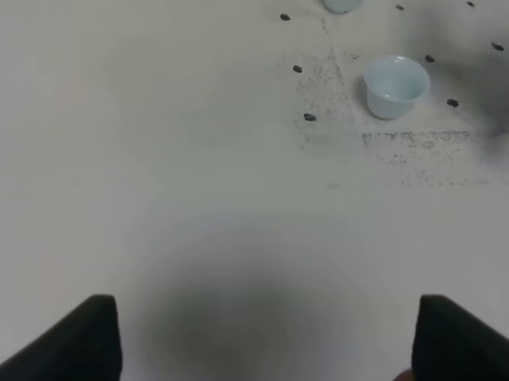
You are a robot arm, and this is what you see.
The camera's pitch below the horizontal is 56 deg.
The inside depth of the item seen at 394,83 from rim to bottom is 0.029 meters.
